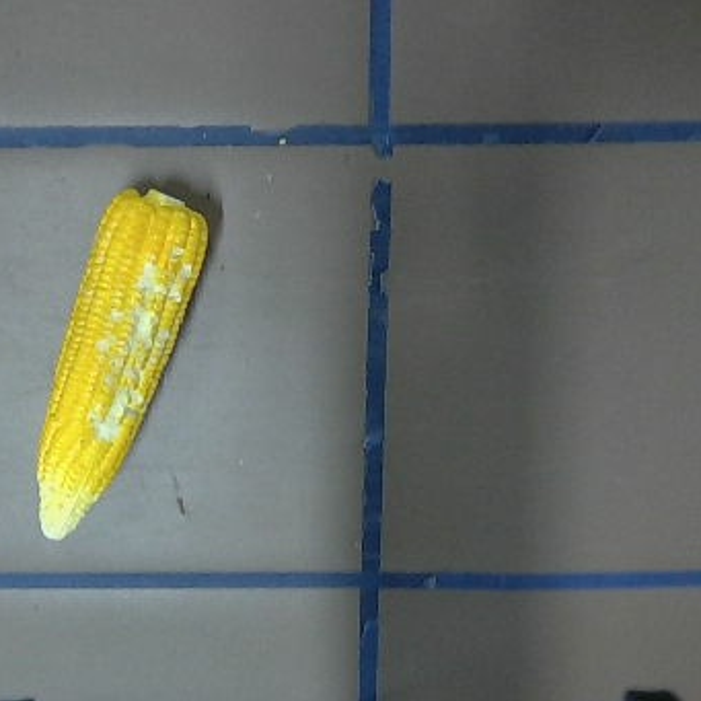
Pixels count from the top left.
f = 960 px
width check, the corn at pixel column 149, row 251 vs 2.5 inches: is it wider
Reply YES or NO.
NO
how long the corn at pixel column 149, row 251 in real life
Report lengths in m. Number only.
0.187
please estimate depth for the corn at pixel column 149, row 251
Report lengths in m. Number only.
0.446
